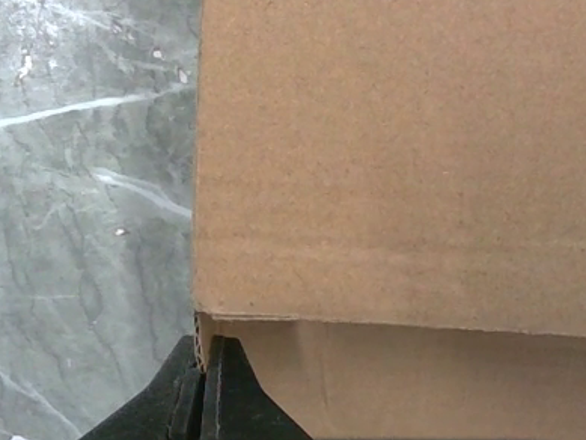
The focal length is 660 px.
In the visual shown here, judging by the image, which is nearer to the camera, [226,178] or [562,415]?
[226,178]

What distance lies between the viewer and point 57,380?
0.558ft

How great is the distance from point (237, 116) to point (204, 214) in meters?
0.016

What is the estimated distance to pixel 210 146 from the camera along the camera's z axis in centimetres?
10.1

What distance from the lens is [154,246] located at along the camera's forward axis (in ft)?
0.543

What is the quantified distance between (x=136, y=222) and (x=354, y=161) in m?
0.080

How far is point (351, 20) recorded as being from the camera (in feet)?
0.334

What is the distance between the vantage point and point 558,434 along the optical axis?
0.175 metres

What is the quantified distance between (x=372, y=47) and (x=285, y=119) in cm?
1.7

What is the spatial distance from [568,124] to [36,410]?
0.147 m

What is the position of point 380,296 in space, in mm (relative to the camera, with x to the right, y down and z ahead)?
(13, 12, 103)

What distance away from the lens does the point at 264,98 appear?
0.332 feet

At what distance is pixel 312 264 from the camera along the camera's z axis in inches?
4.03

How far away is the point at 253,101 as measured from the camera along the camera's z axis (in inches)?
3.98

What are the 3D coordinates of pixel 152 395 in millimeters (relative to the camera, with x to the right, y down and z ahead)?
(-22, 28, 101)

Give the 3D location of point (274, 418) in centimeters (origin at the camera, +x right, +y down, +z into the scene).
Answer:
(-0.3, 2.8, 9.2)

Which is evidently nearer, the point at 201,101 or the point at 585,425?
the point at 201,101

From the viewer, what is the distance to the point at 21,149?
6.31 inches

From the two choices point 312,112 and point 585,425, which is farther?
point 585,425

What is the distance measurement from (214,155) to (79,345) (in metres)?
0.092

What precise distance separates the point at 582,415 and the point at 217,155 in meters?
0.130
